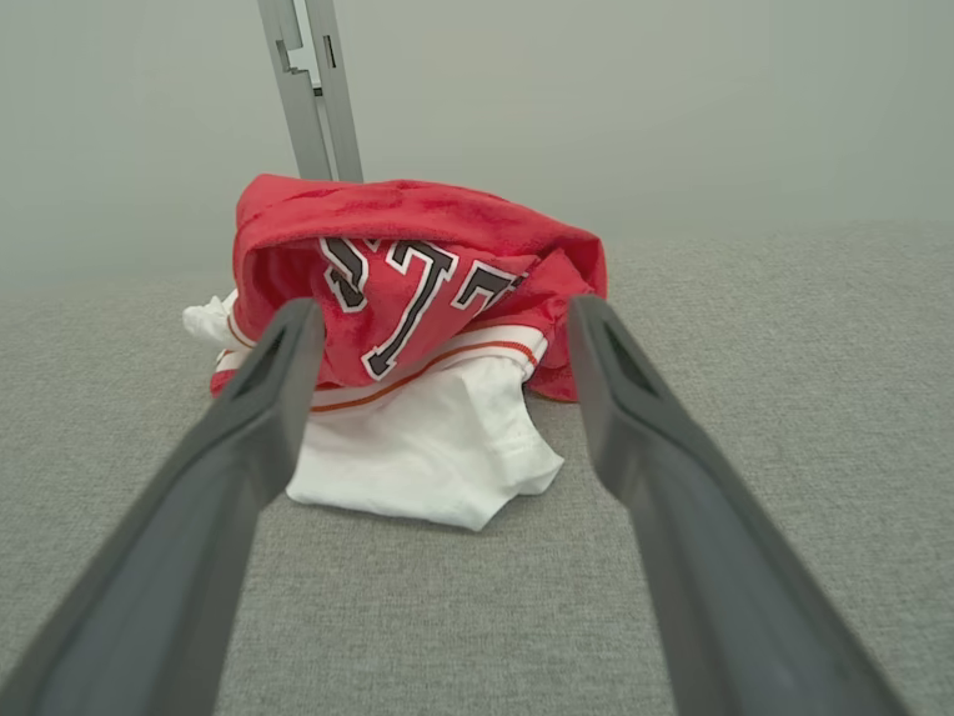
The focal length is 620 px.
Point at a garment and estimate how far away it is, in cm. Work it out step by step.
Pixel: (441, 273)
Edges: (362, 508), (414, 181)
Apparent size = sqrt((414 - 362)^2 + (508 - 181)^2) = 331 px
Real size: about 13.3 cm
Depth = focal length * real size / apparent size = 620 * 13.3 / 331 = 24.9 cm
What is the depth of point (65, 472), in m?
0.292
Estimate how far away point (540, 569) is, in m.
0.221
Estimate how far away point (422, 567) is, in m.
0.226
